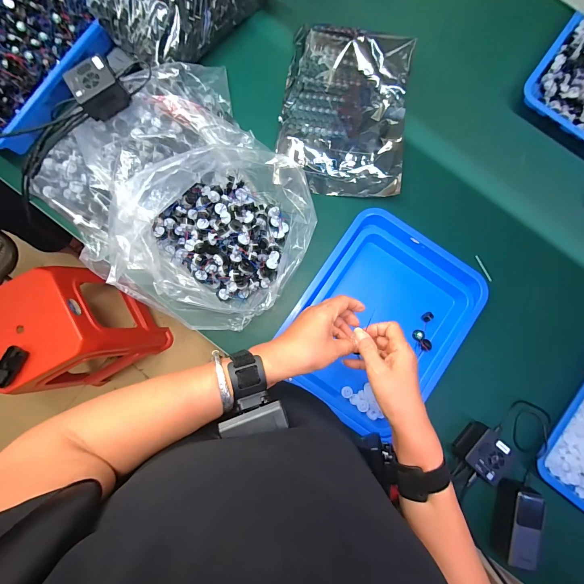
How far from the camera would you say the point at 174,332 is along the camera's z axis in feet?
4.34

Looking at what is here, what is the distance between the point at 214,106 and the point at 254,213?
0.707ft

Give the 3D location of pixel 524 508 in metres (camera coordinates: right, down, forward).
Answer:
(0.417, 0.388, 0.525)

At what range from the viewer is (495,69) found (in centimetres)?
60.8

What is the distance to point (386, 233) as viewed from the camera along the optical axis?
1.929ft

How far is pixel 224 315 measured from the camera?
562 millimetres

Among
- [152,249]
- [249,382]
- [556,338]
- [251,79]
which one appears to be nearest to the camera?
[249,382]

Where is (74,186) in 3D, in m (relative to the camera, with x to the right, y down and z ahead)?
(-0.402, -0.195, 0.540)

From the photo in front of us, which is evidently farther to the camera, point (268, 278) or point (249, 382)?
point (268, 278)

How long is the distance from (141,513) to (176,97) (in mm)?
603

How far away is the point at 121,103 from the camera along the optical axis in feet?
1.76

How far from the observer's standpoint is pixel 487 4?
0.58 metres

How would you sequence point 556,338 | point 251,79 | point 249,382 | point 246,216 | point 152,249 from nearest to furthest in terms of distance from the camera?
point 249,382 → point 152,249 → point 246,216 → point 556,338 → point 251,79

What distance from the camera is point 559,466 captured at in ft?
1.85

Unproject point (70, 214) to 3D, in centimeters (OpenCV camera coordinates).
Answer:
(-42.0, -14.6, 55.5)

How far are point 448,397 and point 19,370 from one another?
1122 millimetres

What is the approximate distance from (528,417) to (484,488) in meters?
0.17

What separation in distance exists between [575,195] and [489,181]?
0.17 meters

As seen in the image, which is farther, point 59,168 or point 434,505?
point 59,168

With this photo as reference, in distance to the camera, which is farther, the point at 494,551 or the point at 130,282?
the point at 494,551

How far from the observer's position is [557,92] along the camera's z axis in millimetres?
614

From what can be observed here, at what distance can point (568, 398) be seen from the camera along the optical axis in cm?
58.2

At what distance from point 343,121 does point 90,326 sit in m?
0.90
